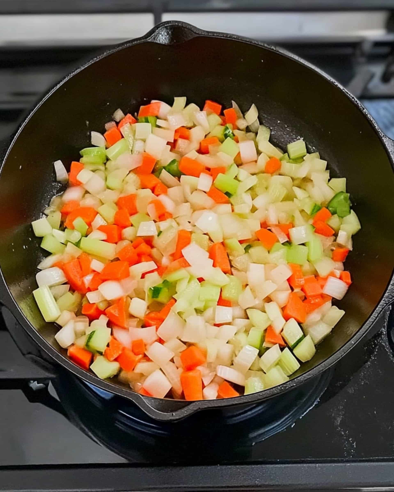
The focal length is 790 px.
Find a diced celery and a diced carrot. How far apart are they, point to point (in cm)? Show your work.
Diced celery: pixel (47, 303), depth: about 50.6 cm
Diced carrot: pixel (295, 309), depth: about 51.8 cm
Gap across the image: about 16.0 cm
Depth gap = 51.8 - 50.6 = 1.2 cm
Distance = sqrt(gap across the image^2 + depth gap^2) = sqrt(16.0^2 + 1.2^2) = 16.0 cm
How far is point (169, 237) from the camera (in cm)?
53.4
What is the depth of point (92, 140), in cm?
58.0
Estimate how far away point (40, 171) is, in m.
0.552
